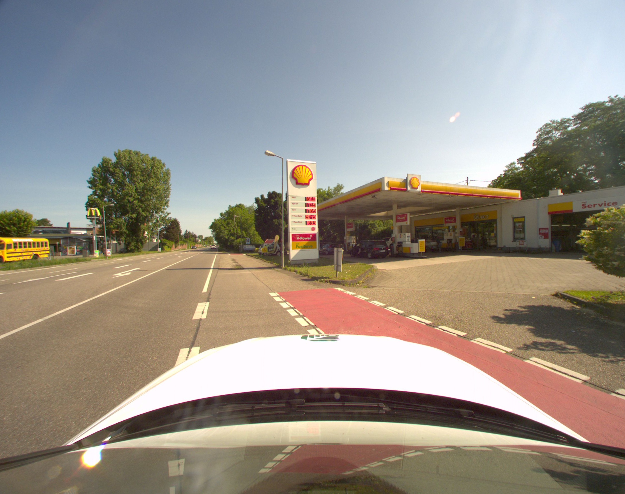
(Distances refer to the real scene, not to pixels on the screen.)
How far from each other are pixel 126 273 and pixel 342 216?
2337cm

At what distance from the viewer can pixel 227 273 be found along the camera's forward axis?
42.2 ft

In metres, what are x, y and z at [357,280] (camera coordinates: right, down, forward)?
(1.72, 1.46, 9.99)

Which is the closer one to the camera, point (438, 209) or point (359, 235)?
point (438, 209)

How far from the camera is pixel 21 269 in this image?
17.7m

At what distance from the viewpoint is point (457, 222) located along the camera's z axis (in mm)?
25190

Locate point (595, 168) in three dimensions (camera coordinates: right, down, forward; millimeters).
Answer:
(35830, -9815, 30072)

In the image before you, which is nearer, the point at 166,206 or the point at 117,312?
the point at 117,312

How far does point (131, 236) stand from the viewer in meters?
58.9

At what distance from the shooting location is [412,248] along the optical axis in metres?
19.6

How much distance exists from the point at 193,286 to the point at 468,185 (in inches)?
792

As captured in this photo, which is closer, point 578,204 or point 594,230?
point 594,230

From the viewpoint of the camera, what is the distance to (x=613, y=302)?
209 inches

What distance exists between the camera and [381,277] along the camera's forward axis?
36.4 ft

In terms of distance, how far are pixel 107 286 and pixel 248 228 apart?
182ft

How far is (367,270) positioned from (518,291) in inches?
250

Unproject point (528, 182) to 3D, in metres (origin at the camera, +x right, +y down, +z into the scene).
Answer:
(43.43, -12.76, 47.94)

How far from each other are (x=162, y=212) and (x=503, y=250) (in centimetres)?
7265

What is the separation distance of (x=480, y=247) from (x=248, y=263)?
83.4 ft

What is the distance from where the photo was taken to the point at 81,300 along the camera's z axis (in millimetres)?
6635

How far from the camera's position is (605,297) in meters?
5.38

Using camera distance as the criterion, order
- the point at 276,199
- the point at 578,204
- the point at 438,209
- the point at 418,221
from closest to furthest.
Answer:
the point at 578,204 < the point at 438,209 < the point at 418,221 < the point at 276,199

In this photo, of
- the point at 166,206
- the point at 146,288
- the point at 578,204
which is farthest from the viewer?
the point at 166,206
